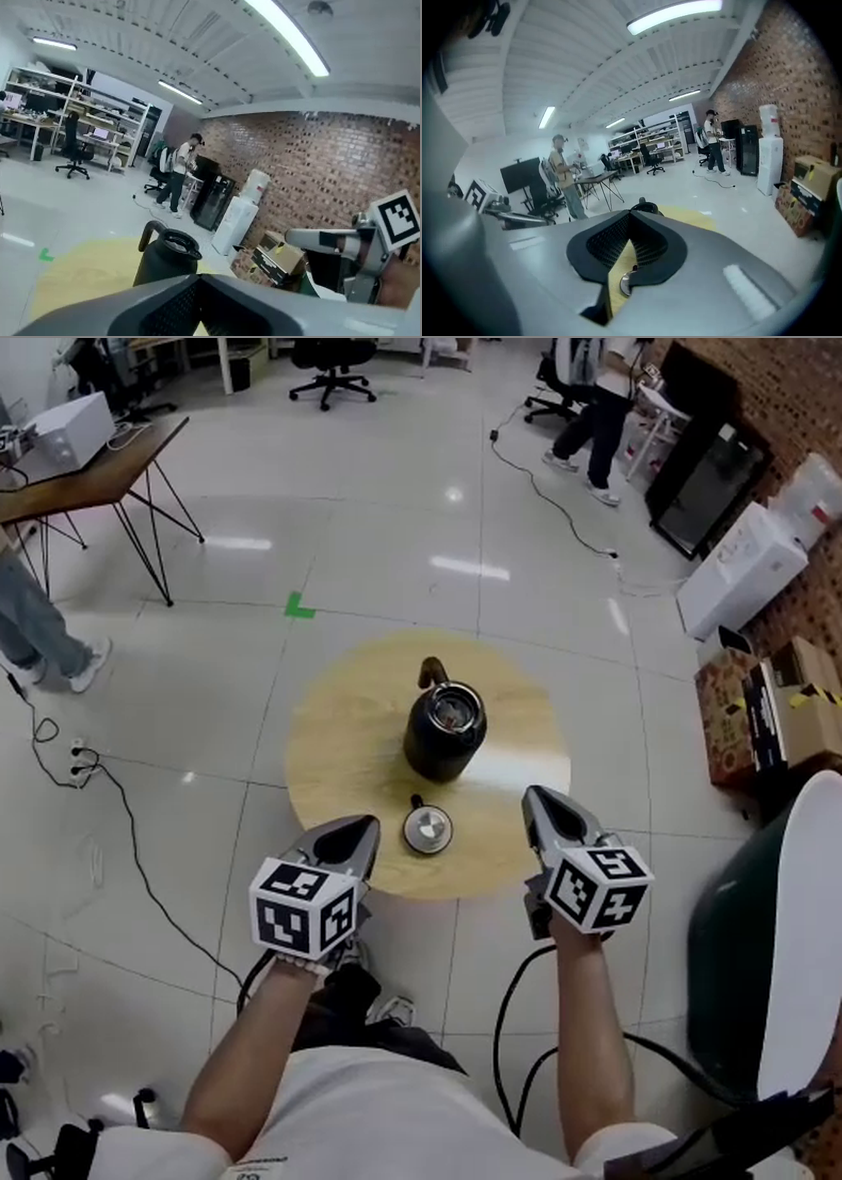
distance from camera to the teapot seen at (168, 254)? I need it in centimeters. 29 cm
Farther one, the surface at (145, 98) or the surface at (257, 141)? The surface at (145, 98)
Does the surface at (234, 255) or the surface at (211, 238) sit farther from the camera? The surface at (211, 238)
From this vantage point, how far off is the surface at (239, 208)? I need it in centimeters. 210 cm
